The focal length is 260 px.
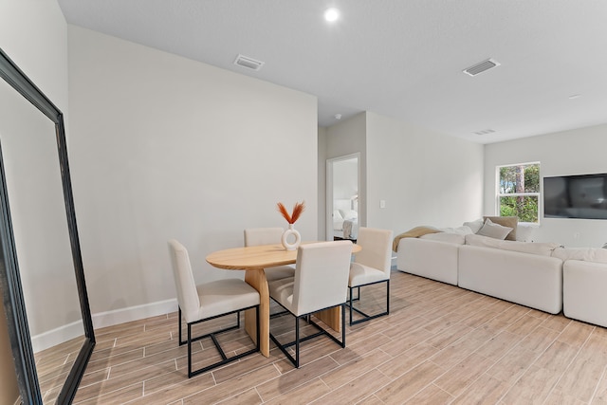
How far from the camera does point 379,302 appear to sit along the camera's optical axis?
3.01 meters

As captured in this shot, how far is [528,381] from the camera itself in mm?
1705

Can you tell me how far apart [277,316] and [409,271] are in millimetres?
2433

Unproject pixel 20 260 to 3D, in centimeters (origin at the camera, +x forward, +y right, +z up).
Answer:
(129, -141, -29)

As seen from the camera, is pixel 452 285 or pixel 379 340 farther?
pixel 452 285

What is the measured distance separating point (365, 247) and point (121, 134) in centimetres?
273

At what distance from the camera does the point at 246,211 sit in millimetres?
3188

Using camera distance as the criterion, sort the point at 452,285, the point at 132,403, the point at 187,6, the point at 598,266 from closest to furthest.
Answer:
1. the point at 132,403
2. the point at 187,6
3. the point at 598,266
4. the point at 452,285

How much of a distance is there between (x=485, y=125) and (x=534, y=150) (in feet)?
6.27

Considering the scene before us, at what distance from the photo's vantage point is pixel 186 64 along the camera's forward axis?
282 cm

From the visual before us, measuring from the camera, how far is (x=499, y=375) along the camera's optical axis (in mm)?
1768

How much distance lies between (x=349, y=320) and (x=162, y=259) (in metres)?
2.00

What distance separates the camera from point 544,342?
216 cm

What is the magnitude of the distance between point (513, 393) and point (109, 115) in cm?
382

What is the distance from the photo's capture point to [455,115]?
180 inches

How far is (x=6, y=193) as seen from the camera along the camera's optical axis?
3.95ft

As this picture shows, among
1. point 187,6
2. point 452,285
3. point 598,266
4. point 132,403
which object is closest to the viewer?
point 132,403

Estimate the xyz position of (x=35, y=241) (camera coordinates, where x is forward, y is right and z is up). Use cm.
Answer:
(149, -154, -22)

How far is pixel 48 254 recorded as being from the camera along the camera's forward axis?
1.65m

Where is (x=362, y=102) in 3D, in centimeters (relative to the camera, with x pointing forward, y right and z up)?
(405, 93, 156)

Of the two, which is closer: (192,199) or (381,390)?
(381,390)

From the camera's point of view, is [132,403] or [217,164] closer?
[132,403]

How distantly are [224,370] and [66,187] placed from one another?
1.85 meters
